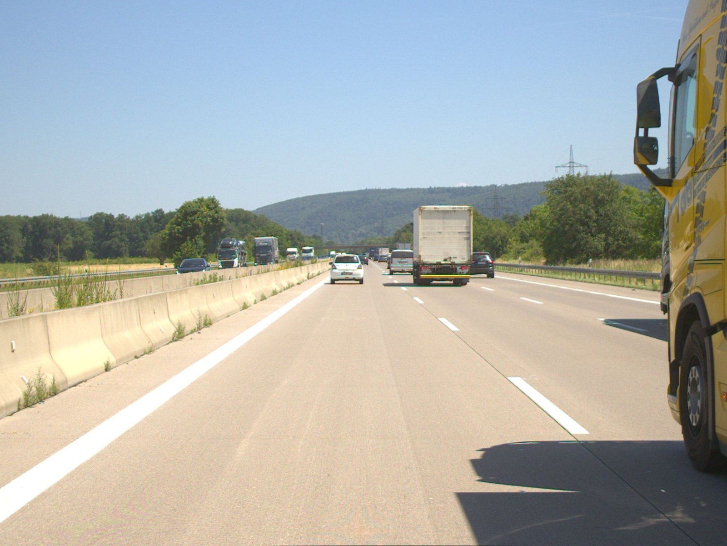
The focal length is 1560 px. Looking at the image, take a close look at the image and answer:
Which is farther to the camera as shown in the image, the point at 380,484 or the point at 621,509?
the point at 380,484

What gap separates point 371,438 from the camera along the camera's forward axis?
12747 millimetres

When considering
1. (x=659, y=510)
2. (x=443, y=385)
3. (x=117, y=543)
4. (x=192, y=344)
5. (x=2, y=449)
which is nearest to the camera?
(x=117, y=543)

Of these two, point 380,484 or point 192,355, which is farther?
point 192,355

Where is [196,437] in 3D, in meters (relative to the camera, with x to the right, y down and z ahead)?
(-1.36, 1.33, 12.67)

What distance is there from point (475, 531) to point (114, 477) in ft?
9.95

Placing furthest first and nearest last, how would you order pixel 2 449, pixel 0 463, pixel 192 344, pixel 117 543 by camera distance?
pixel 192 344 → pixel 2 449 → pixel 0 463 → pixel 117 543

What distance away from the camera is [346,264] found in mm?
77355

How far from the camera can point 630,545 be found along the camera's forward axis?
26.6ft

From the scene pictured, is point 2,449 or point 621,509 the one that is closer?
point 621,509

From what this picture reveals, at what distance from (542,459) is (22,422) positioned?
4963 mm

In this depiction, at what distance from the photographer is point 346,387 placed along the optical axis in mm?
17490

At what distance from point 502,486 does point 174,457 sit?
267cm

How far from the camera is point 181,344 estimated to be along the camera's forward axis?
83.2 feet

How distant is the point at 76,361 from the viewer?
17925 millimetres

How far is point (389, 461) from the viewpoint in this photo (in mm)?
11393

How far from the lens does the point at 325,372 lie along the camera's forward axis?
19673mm

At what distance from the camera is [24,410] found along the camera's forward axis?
14.7m

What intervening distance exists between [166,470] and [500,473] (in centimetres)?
231

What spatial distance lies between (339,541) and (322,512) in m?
0.86

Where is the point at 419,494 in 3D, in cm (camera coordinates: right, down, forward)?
(35, 139, 985)

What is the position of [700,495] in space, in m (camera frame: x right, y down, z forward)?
(2.12, 1.39, 9.76)

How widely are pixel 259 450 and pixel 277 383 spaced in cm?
598
